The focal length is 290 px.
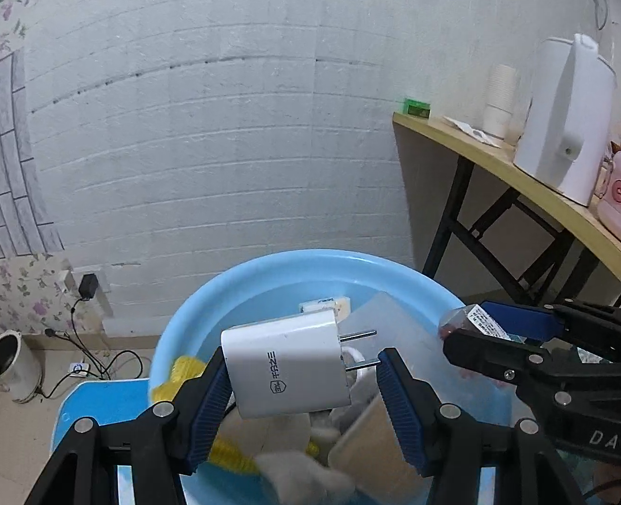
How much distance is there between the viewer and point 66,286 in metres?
0.601

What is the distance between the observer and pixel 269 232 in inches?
28.62

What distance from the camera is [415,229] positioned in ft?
2.694

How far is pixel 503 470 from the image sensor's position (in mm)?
50

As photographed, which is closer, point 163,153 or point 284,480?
point 284,480

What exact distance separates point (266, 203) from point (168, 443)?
64.6 cm

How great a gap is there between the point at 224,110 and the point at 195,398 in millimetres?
587

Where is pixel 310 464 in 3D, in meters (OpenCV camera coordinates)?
(0.001, 0.103, 0.113)

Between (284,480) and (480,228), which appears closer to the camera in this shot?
(284,480)

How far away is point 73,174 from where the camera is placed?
0.498 m

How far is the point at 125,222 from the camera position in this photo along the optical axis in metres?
0.610

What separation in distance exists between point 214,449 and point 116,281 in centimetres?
77.6

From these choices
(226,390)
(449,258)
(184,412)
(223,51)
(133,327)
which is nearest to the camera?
(184,412)

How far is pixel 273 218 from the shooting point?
707mm

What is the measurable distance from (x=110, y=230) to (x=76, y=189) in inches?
5.75

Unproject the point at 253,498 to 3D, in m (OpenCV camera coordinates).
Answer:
(-0.031, 0.135, 0.114)

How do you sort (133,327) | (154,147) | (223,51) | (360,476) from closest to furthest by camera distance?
(360,476) < (223,51) < (154,147) < (133,327)

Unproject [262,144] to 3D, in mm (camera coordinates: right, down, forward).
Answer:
(-102, -236, 596)

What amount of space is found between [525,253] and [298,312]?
117.2cm

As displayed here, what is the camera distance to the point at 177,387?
0.418 ft

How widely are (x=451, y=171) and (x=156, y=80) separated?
0.766 m

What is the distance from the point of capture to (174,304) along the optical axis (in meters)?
0.786
